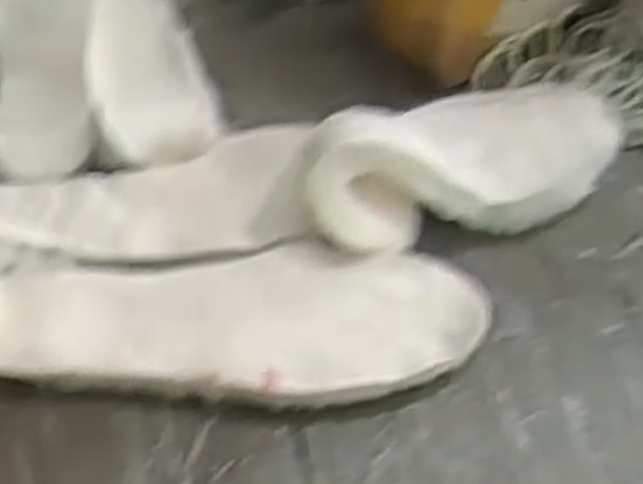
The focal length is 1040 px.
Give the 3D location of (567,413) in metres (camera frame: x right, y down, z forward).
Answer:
(0.124, 0.086, 0.547)

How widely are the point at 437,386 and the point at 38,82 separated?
12.60 inches

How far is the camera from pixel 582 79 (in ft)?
2.255

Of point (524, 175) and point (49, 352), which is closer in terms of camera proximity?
point (49, 352)

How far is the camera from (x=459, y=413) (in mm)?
541

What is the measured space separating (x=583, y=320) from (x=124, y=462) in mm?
258

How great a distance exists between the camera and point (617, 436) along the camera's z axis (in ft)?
1.781

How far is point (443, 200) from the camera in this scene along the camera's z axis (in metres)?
0.593

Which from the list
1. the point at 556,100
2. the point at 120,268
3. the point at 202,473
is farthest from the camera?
the point at 556,100

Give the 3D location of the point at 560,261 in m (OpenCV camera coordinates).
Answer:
(0.135, 0.011, 0.609)

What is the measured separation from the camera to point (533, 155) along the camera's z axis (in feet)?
2.052

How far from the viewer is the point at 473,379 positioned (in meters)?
0.554

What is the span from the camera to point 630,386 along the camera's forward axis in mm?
562

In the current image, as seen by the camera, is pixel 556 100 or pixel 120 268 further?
pixel 556 100

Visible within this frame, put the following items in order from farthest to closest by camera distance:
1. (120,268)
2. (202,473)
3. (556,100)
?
(556,100) → (120,268) → (202,473)

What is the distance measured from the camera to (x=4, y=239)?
1.848 feet

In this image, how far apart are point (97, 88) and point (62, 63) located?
1.75 inches

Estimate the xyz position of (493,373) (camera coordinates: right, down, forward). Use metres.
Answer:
(0.089, 0.068, 0.557)

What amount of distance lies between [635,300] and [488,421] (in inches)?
4.71

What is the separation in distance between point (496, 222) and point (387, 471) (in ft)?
0.541

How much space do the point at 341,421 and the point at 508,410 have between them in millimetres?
85

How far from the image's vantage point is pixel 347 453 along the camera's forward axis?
0.522 meters

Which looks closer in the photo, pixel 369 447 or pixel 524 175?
pixel 369 447
